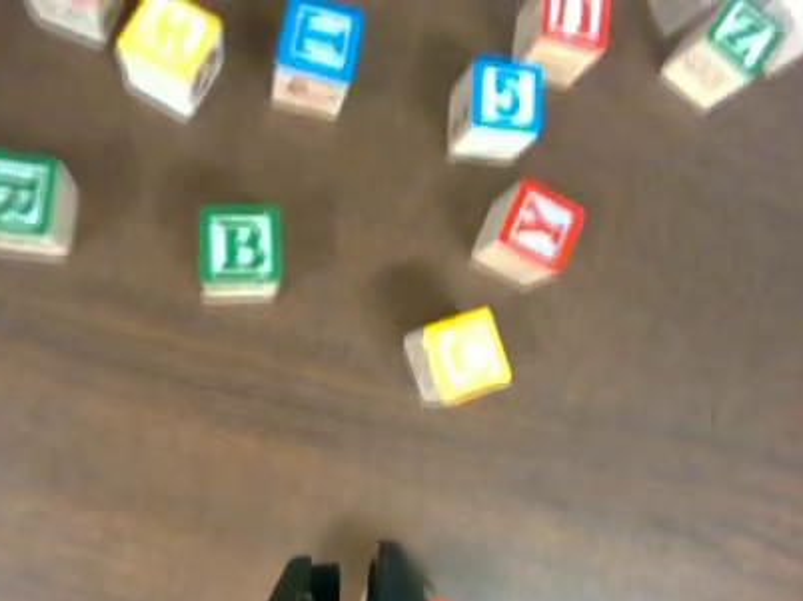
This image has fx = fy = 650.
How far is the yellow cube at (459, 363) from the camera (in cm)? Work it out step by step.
True span ≈ 3.2 cm
Edges: (445, 320), (471, 398)
Apparent span = √((471 − 445)² + (398 − 320)²) = 82 px
Distance from the camera = focal length × true span ÷ apparent span = 650 × 3.2 ÷ 82 = 25.4 cm
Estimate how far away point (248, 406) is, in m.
0.27
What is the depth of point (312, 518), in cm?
27.1
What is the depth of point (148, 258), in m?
0.27
